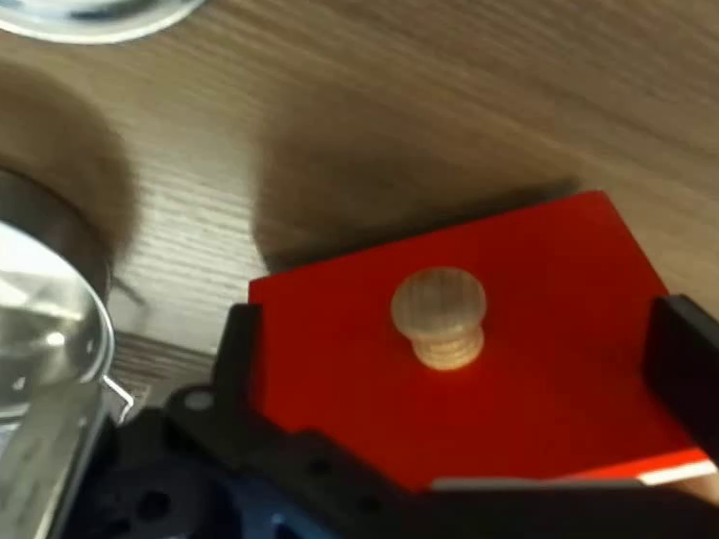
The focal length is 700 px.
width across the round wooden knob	23 mm
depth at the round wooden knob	177 mm
